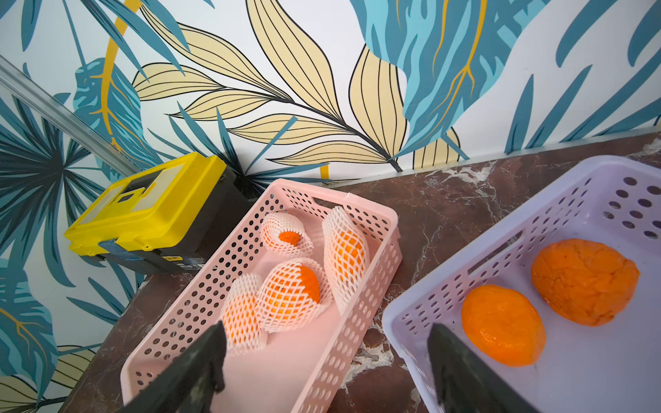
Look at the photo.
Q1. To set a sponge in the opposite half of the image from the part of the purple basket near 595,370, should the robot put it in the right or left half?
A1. left

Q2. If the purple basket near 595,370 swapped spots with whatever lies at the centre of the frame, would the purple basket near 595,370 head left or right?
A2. left

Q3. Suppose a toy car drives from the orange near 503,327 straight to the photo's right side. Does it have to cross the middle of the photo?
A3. no

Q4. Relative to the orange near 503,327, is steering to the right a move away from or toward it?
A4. toward

